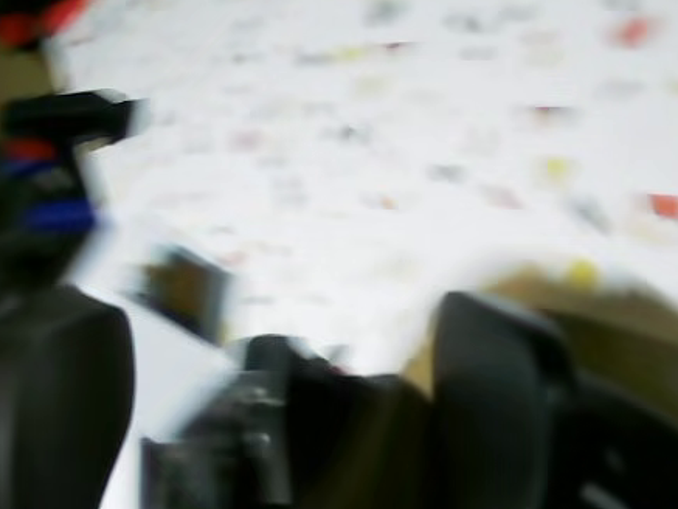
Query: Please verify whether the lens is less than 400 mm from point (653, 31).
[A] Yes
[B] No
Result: A
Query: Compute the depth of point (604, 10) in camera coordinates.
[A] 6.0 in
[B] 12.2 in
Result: B
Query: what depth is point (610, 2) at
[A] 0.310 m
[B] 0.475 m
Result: A
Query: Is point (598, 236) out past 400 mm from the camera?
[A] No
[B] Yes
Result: A
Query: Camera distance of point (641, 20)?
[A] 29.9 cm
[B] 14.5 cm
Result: A
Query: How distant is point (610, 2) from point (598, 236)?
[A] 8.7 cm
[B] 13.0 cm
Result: A
